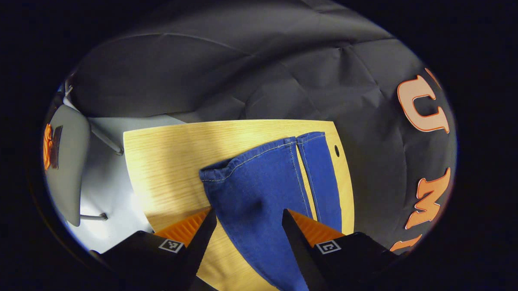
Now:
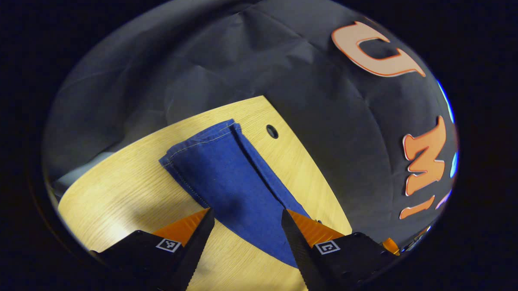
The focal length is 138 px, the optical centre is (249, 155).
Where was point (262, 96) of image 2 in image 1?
[332, 122]
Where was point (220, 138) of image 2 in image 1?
[319, 141]
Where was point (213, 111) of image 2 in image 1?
[314, 122]
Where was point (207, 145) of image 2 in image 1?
[314, 142]
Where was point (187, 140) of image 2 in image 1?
[308, 134]
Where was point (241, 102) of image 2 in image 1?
[324, 122]
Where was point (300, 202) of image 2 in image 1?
[340, 206]
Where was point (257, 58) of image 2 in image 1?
[340, 92]
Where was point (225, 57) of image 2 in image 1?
[319, 82]
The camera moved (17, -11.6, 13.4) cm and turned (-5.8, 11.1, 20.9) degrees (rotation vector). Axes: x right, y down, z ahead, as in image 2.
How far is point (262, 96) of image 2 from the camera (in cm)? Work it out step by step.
In image 1: (332, 122)
Lens distortion: too large to triangulate
Estimated depth ~ 57.1 cm
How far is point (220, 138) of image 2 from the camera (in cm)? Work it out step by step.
In image 1: (319, 141)
Lens distortion: too large to triangulate
Estimated depth ~ 29.7 cm
